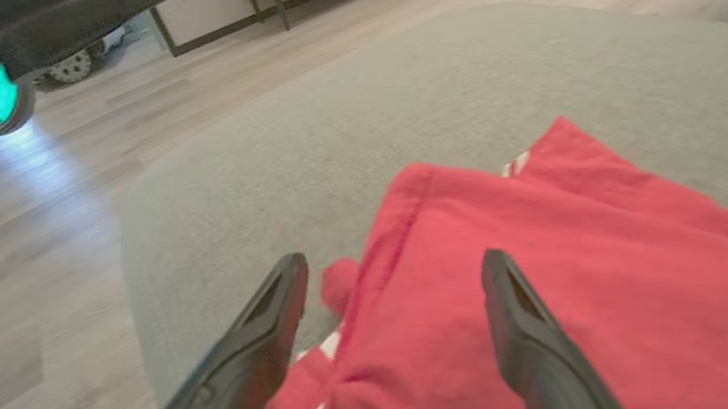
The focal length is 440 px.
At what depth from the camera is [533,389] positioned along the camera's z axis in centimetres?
7.3

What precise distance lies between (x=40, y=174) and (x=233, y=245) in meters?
1.547

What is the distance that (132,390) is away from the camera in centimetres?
66.9

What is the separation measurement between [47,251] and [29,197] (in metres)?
0.400

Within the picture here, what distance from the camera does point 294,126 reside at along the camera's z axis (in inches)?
14.47

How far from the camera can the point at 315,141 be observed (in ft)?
1.098

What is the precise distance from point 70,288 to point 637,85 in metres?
1.053

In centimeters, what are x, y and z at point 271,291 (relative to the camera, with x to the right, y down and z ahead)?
(-2.0, 1.9, 9.4)

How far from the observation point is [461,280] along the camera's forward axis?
151 mm

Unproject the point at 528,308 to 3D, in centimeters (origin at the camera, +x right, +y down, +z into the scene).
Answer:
(3.5, 2.2, 8.9)

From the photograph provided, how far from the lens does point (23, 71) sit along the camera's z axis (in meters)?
0.182

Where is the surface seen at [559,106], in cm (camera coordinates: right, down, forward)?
(12.2, -6.1, 26.8)

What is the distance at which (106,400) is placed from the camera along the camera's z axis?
2.186 ft

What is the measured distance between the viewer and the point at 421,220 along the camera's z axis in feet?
0.608

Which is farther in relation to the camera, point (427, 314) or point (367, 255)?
point (367, 255)

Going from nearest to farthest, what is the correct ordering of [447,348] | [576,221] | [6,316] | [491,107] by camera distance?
[447,348], [576,221], [491,107], [6,316]

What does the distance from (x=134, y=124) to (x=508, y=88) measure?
1.612 meters

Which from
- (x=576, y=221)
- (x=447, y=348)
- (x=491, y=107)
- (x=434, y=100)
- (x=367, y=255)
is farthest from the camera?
(x=434, y=100)

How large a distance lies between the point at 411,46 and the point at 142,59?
2325mm

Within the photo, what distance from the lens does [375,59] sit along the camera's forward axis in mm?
439

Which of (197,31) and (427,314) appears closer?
(427,314)

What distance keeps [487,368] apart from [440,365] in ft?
0.045
